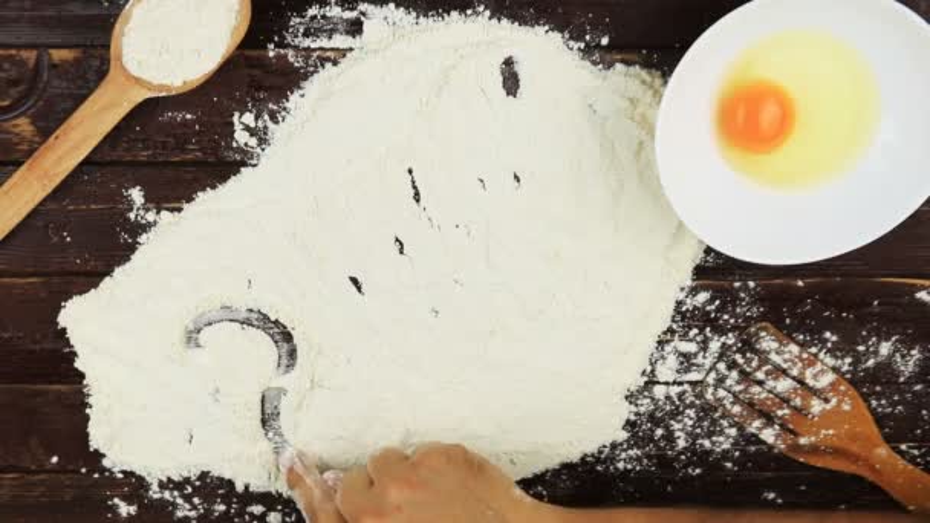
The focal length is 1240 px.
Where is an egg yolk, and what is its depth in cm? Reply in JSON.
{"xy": [756, 116], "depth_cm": 61.6}
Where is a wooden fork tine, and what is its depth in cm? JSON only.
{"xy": [780, 384], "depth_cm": 66.7}
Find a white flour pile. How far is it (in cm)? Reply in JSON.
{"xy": [406, 269], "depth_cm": 64.4}
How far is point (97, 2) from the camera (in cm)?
62.0
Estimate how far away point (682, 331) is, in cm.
66.4
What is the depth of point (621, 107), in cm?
63.4
